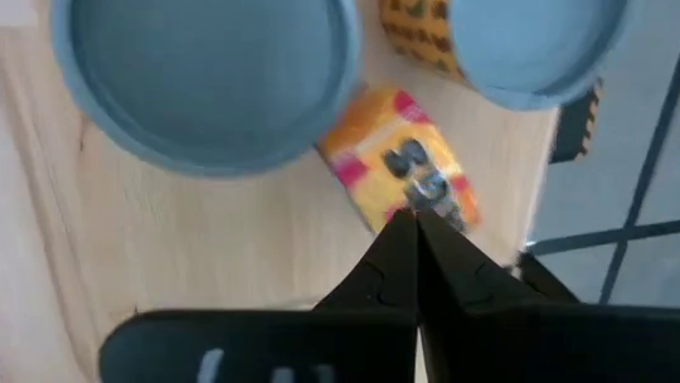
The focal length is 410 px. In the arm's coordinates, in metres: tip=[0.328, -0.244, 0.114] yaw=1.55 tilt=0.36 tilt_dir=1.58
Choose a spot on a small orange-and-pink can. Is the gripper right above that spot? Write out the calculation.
Small orange-and-pink can: pixel (396, 175)
Going straight down, the gripper lands at: (391, 207)
Gap right in the picture ≈ 0.002 m
Gap up in the picture ≈ 0.009 m
Picture right, in the arm's axes = (cos(yaw), sin(yaw)) = (cos(1.55), sin(1.55)) = (0.021, 1.000)
Picture up, in the arm's axes = (-sin(yaw), cos(yaw)) = (-1.000, 0.021)
Move = gap right * picture right + gap up * picture up = 0.002 * (0.021, 1.000) + 0.009 * (-1.000, 0.021) = (-0.009, 0.002) m
New position = tip + move = (0.328, -0.244) + (-0.009, 0.002) = (0.319, -0.242) m
Distance to move = sqrt((-0.009)^2 + 0.002^2) = 0.009 m
Lined up (within 0.02 m)? 0.009 < 0.02, so yes
